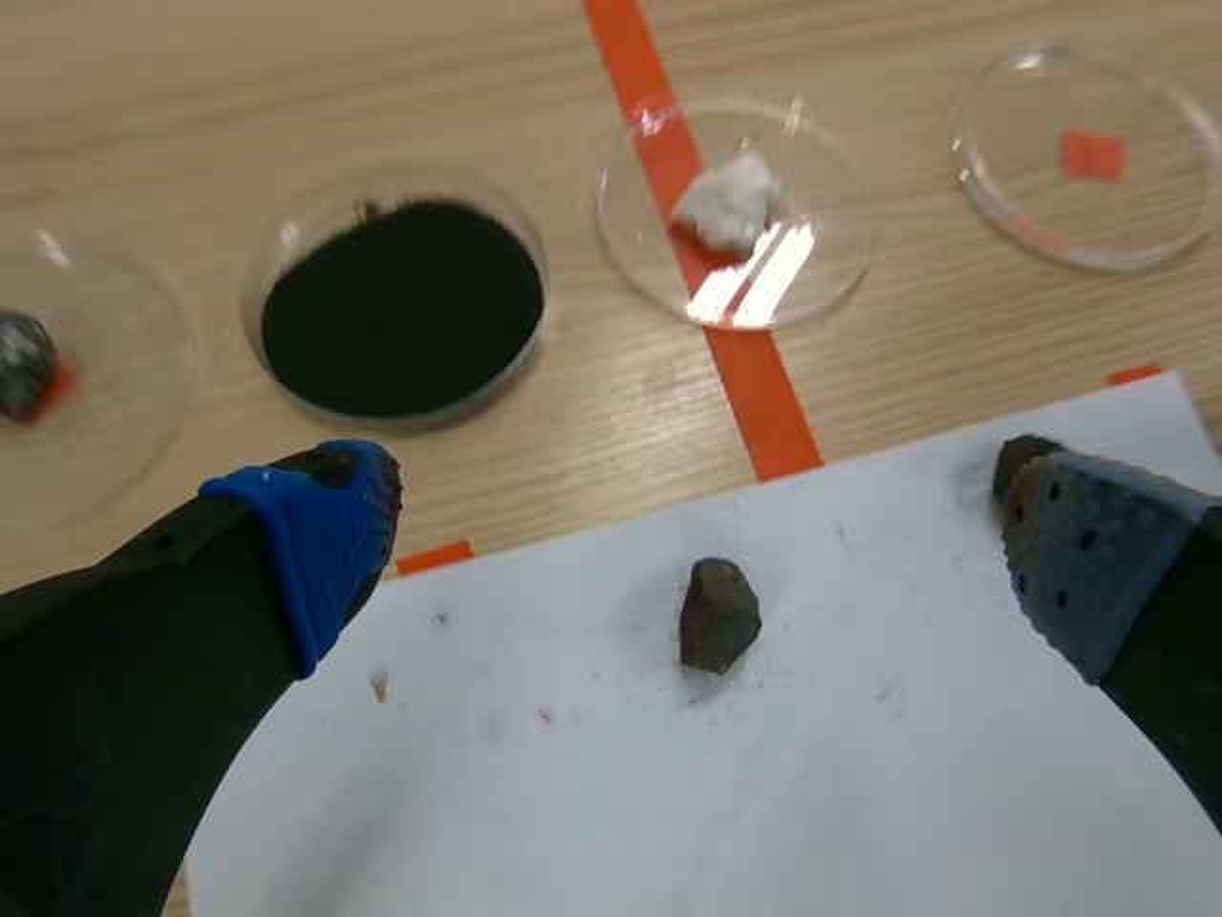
Edge to edge, how wide is the small dark rock at (720, 616) (mm)? A rough figure will do. Return JSON.
=> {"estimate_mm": 22}
need distance the small dark rock at (720, 616) to the paper at (631, 784)
Answer in mm. A rough figure will do. Return JSON.
=> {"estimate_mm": 48}
